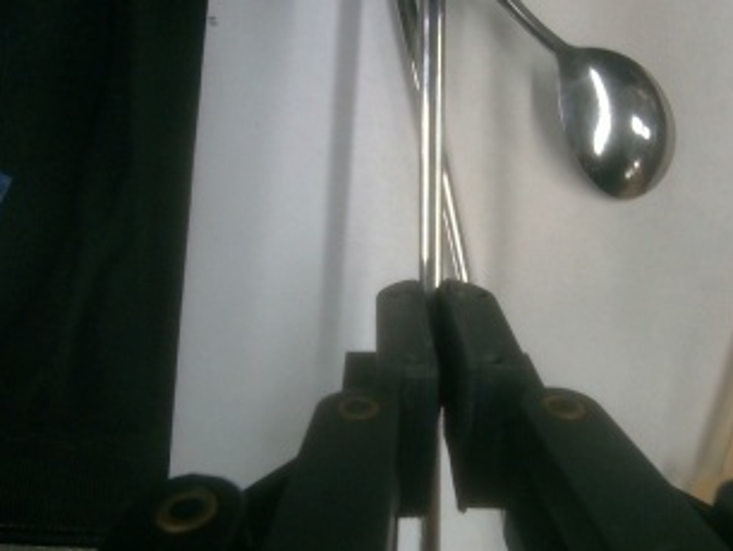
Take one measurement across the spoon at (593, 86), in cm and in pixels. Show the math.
Physical size ~ 2.7 cm
Edge pixels: (560, 103), (637, 65)
Apparent size = sqrt((637 - 560)**2 + (103 - 65)**2) = 86 px
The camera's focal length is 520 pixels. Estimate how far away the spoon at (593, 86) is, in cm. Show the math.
Distance = focal length * physical size / apparent size = 520 * 2.7 / 86 = 16.3 cm
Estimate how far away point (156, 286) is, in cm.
23.1
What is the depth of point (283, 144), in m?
0.17
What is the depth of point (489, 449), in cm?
7.9
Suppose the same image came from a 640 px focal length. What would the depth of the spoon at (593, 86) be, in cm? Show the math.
Distance = focal length * physical size / apparent size = 640 * 2.7 / 86 = 20.1 cm
